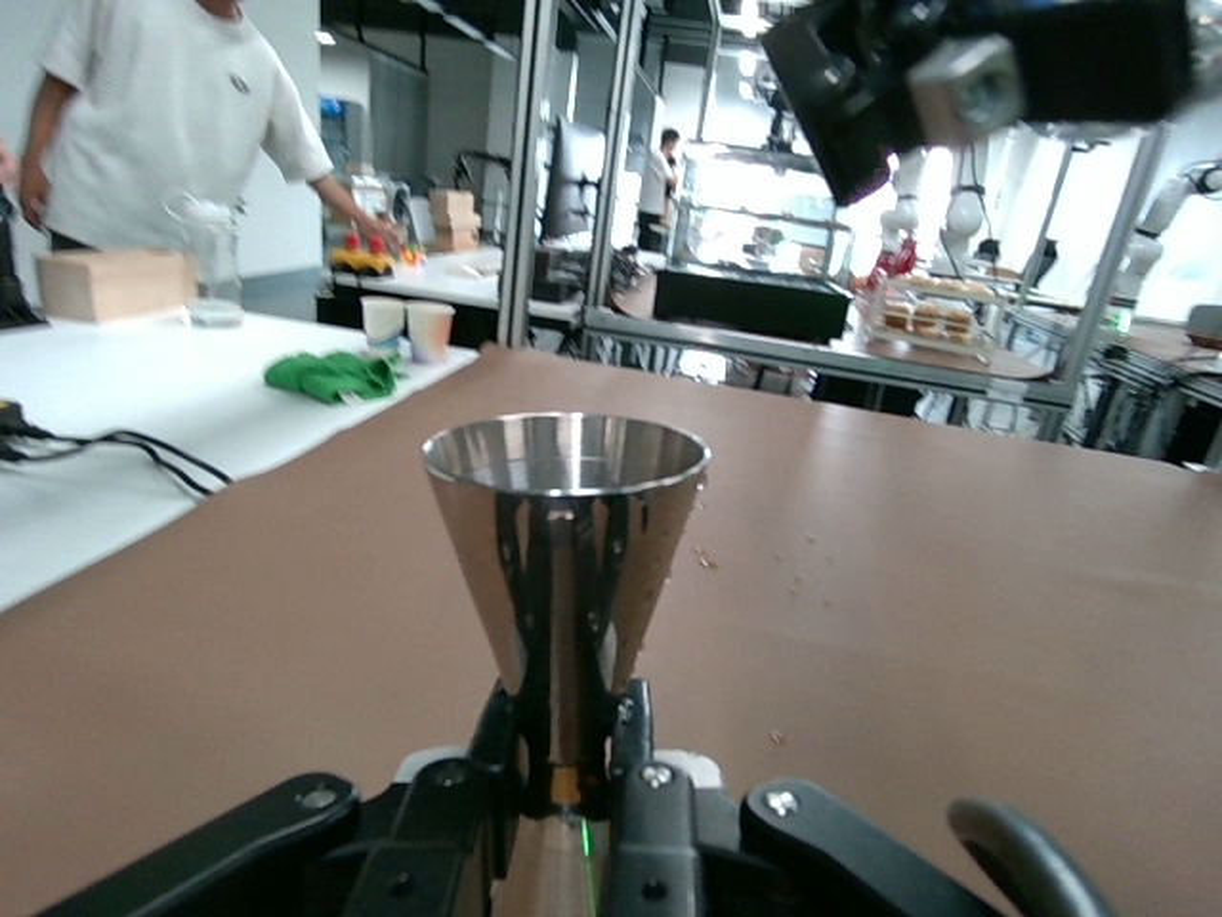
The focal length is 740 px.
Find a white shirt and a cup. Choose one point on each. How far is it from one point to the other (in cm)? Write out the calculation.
White shirt: pixel (184, 86), depth ≈ 154.2 cm
Cup: pixel (430, 319), depth ≈ 116.1 cm
Gap across the image ≈ 83.9 cm
Depth gap = 154.2 - 116.1 = 38.1 cm
Distance = √(gap across the image² + depth gap²) = √(83.9² + 38.1²) = 92.1 cm
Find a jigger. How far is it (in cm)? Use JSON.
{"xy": [566, 507], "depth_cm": 10.5}
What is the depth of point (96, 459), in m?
0.693
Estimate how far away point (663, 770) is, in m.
0.120
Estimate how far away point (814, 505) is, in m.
0.795
